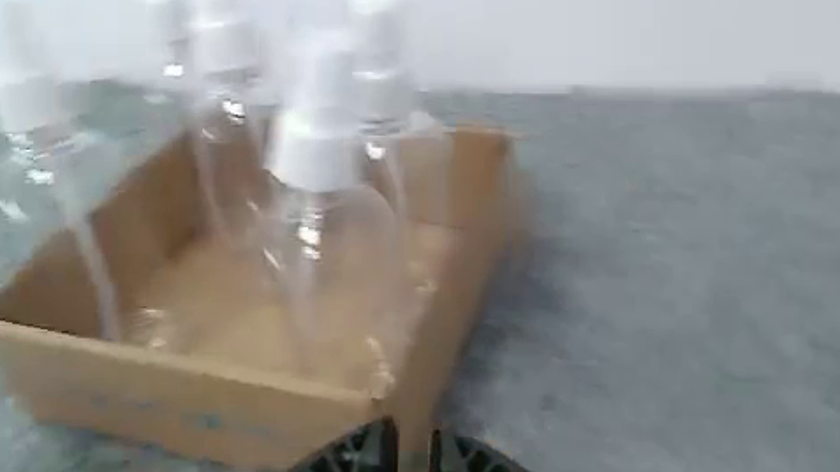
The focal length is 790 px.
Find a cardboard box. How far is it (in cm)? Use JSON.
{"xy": [219, 404], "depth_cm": 27.5}
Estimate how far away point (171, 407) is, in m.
0.29
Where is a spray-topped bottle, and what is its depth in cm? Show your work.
Pixel: (235, 101)
Endpoints: (196, 98), (269, 94)
Apparent span = √((269 - 196)² + (98 - 94)²) = 73 px
Real span ≈ 2.9 cm
Depth = focal length · real span / apparent span = 790 · 2.9 / 73 = 31.4 cm
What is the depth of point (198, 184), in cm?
40.1
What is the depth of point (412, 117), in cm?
27.9
